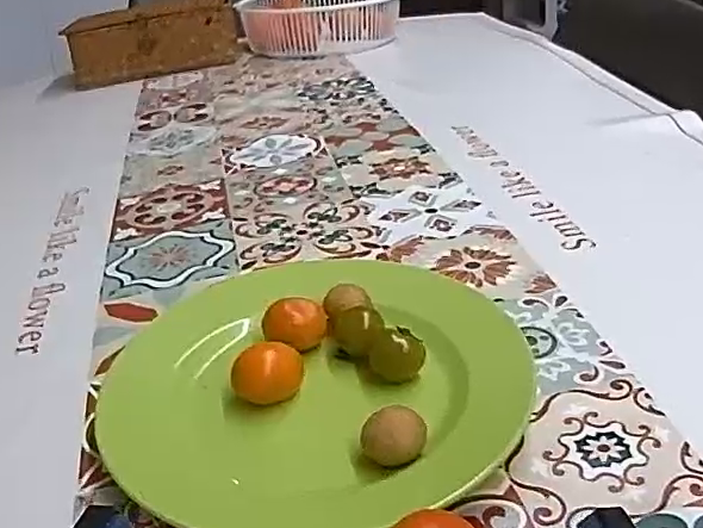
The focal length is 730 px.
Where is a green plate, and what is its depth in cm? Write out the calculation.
Pixel: (173, 459)
Edges: (94, 405), (532, 405)
Apparent size = 532 - 94 = 438 px
Real size ≈ 21.2 cm
Depth = focal length · real size / apparent size = 730 · 21.2 / 438 = 35.3 cm
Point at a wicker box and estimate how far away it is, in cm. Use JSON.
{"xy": [149, 38], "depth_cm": 97.8}
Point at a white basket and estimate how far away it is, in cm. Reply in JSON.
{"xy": [322, 14], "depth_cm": 95.7}
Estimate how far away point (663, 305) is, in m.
0.417
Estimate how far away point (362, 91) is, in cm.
82.6
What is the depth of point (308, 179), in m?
0.616
